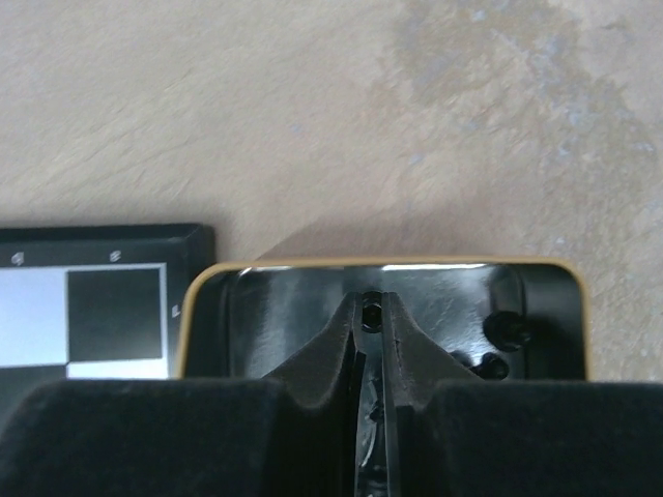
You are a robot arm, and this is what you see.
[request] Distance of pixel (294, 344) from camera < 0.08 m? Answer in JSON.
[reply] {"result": false}
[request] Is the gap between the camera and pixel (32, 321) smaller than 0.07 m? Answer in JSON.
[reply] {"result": false}
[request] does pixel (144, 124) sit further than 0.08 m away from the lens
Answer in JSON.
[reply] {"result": true}
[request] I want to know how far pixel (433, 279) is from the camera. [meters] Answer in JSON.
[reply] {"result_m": 0.170}
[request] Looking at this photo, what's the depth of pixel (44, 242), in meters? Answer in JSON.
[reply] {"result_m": 0.161}
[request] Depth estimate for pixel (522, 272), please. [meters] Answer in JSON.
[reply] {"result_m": 0.167}
